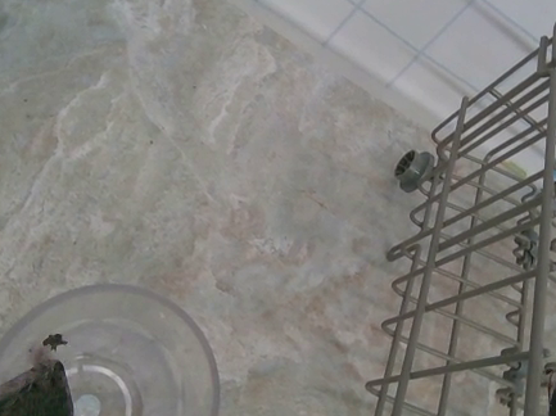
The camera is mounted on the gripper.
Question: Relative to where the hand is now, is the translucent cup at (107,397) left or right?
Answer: Left.

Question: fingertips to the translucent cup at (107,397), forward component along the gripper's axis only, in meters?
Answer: 0.117 meters.

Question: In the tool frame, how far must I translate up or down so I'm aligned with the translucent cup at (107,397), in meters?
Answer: 0.132 meters down.

